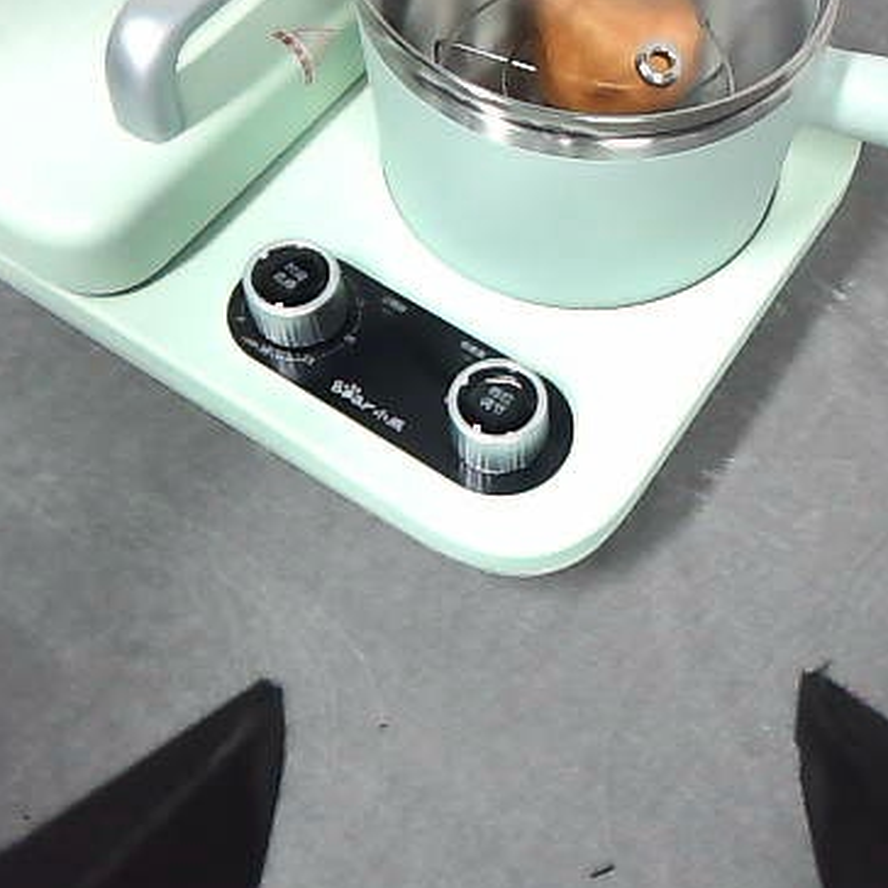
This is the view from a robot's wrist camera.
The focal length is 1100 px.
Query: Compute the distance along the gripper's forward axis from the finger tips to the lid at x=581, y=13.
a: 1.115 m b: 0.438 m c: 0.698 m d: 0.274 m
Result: d
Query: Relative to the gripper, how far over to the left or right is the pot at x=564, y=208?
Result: right 0.008 m
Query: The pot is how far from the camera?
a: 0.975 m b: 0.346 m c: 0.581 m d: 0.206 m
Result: b
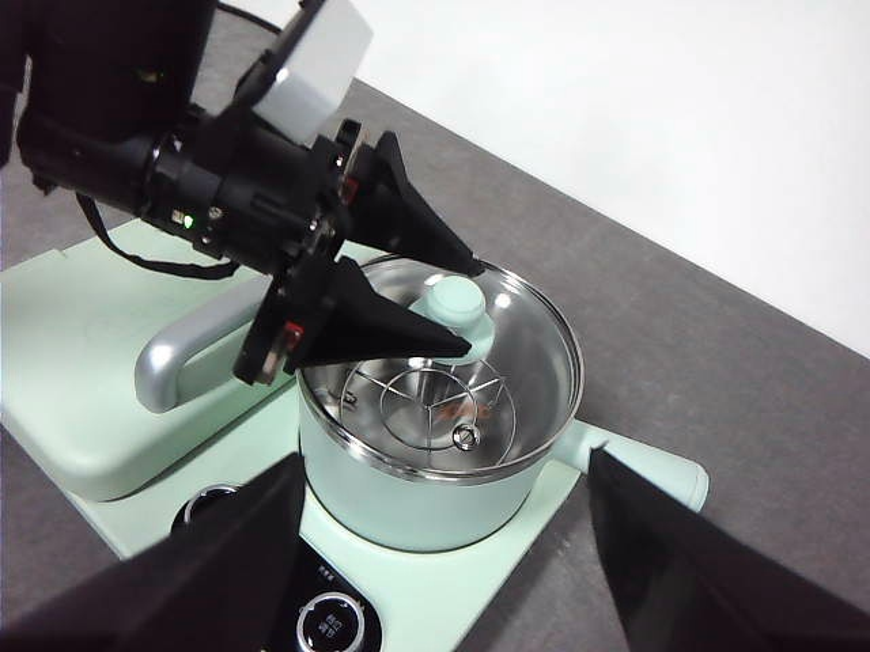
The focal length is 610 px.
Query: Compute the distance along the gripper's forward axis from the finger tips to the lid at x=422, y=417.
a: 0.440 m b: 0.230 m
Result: b
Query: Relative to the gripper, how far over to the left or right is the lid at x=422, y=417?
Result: left 0.015 m
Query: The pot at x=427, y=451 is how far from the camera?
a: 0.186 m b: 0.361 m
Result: b
